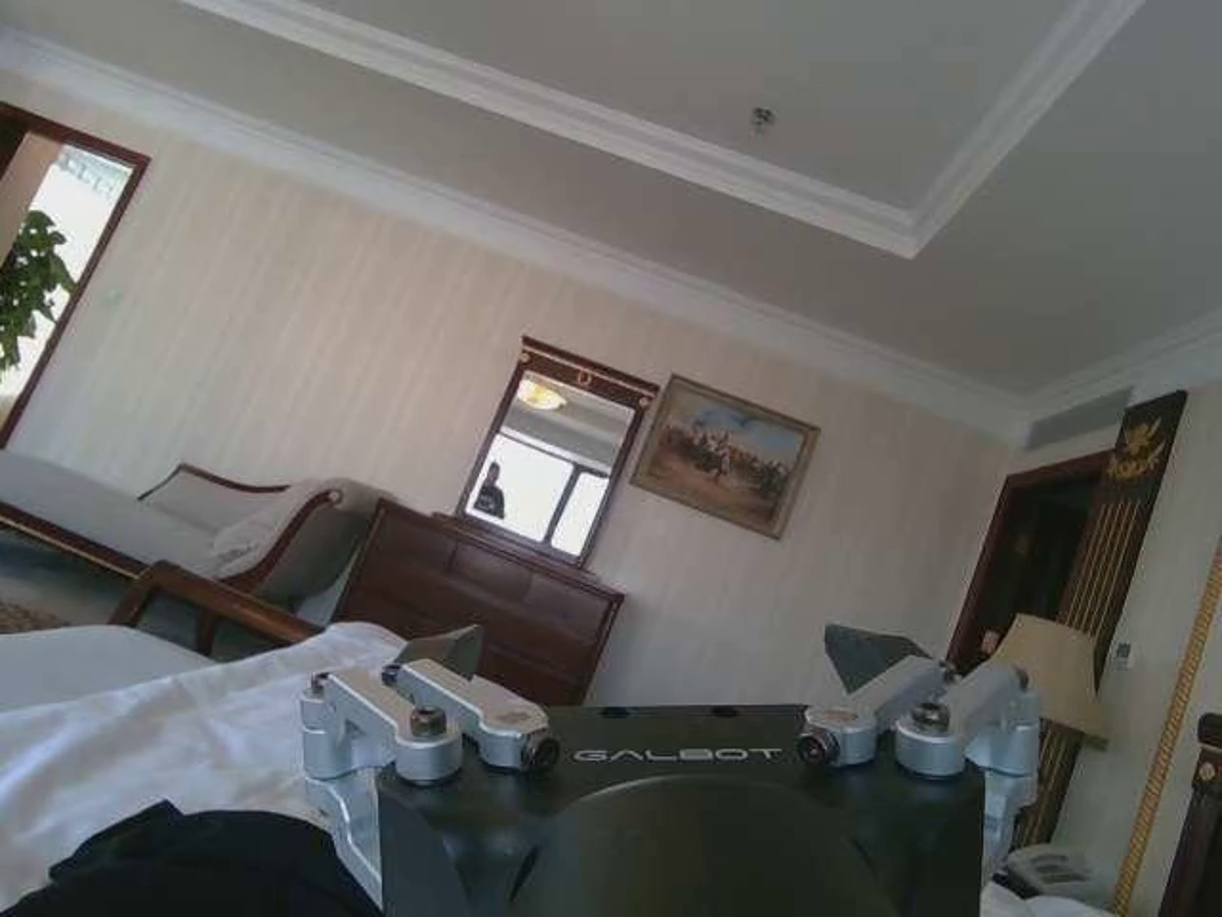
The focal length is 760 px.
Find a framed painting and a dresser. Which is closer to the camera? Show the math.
Framed painting: at (728, 457), depth ≈ 379.5 cm
Dresser: at (430, 574), depth ≈ 328.9 cm
Depths: 328.9 < 379.5
Closer to the camera: dresser
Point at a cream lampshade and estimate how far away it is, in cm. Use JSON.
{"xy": [1051, 650], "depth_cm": 231.4}
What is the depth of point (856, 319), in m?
3.64
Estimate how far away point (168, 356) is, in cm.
393.7
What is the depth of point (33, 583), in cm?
314.1
